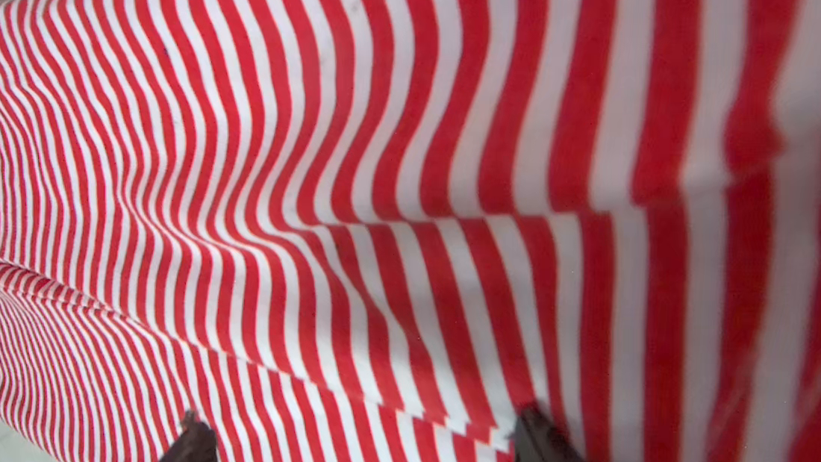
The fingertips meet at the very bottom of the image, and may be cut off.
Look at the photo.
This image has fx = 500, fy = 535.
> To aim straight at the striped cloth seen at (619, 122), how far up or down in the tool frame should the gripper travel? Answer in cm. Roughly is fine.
6 cm up
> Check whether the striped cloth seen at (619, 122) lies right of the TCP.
Yep
